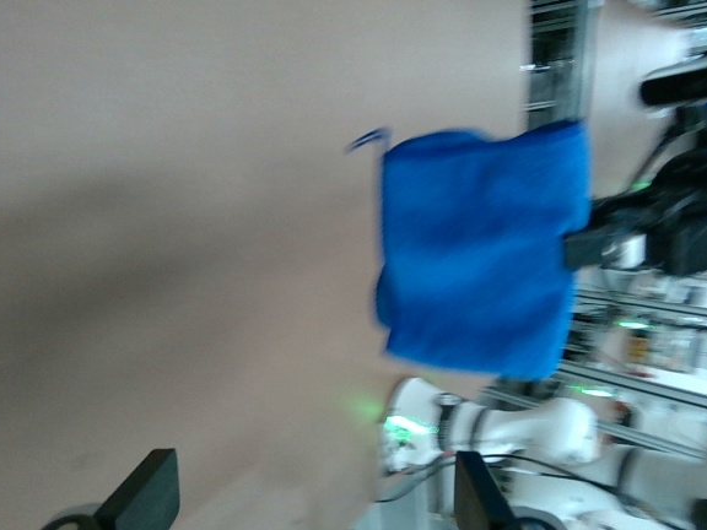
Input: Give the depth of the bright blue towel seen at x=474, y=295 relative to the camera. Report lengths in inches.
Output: 12.7 inches
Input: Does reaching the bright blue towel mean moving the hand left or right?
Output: right
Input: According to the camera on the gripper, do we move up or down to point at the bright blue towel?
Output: up
